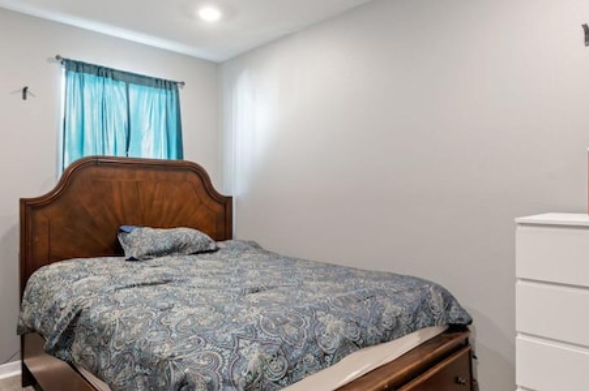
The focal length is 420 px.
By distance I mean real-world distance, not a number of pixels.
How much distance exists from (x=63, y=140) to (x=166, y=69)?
1.10 meters

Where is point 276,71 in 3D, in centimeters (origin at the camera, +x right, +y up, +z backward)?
(-16, 103, -349)

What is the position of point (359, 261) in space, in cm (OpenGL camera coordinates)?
(44, -45, -285)

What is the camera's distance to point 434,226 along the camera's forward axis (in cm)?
247

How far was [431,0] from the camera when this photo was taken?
98.4 inches

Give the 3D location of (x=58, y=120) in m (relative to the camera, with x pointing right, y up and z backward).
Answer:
(-1.76, 0.56, -3.07)

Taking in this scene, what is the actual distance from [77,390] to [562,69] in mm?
2680

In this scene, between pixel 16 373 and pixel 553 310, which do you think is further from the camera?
pixel 16 373

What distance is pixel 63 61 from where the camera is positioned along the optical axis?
10.0ft

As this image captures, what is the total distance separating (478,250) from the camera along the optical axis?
2298 millimetres

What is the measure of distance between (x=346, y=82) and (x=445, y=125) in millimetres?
814

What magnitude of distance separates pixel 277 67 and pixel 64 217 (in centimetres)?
199

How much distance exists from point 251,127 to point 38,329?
7.37 ft

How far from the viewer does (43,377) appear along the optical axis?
229 cm

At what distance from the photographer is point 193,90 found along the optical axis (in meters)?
3.89

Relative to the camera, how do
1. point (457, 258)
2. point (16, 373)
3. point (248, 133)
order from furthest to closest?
1. point (248, 133)
2. point (16, 373)
3. point (457, 258)

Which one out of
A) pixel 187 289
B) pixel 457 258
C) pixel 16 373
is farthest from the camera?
pixel 16 373

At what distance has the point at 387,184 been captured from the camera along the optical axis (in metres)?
2.70

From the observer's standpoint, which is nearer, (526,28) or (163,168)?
(526,28)

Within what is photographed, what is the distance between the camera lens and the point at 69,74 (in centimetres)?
310

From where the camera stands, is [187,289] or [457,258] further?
[457,258]

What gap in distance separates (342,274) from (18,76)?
261 cm

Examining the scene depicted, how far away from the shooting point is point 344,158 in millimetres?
2963
